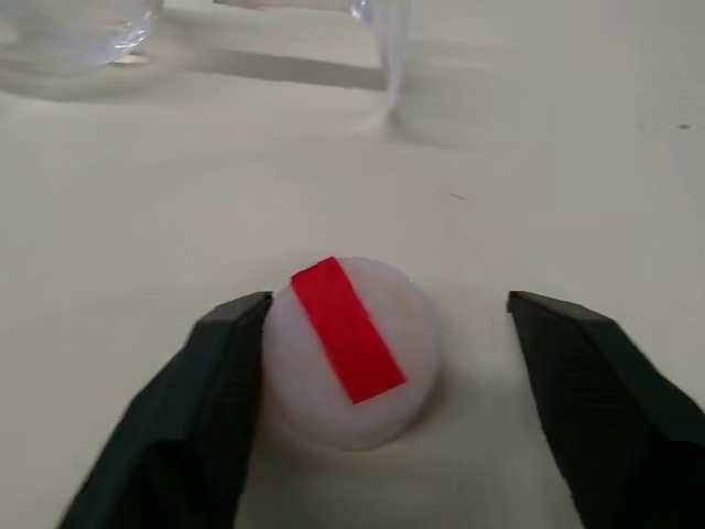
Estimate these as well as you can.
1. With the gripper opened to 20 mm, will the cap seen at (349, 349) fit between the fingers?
No
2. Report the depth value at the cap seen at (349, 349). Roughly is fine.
~3 in
